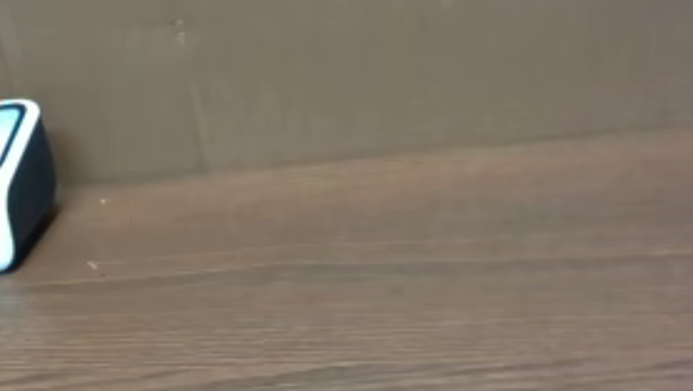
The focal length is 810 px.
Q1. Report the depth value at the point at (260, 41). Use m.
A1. approximately 0.599 m

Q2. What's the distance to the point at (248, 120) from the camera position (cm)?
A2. approximately 62.7 cm

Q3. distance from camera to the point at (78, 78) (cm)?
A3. approximately 61.9 cm

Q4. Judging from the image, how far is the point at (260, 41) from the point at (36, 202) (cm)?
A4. approximately 20.4 cm

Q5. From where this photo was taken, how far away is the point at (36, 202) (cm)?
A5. approximately 56.3 cm

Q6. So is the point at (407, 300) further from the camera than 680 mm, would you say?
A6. no

